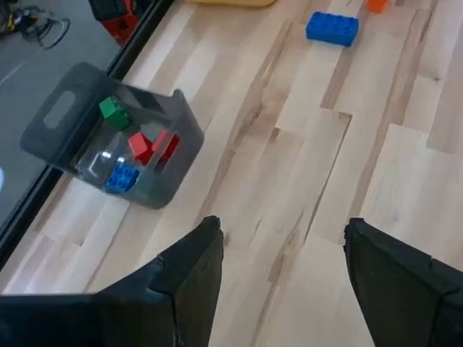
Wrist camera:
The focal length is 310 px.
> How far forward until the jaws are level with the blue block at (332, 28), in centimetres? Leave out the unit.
36.0
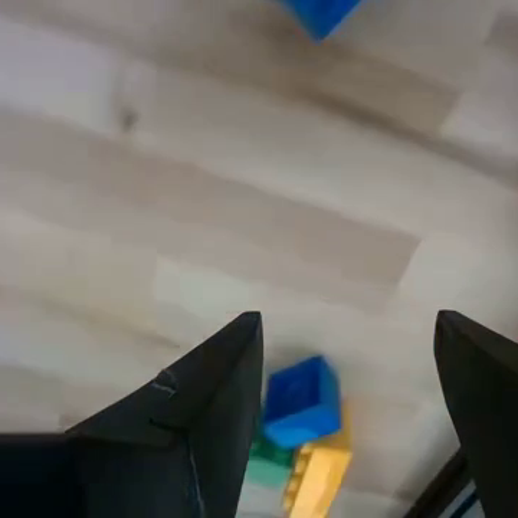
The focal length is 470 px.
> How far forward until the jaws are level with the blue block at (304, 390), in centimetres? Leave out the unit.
8.9
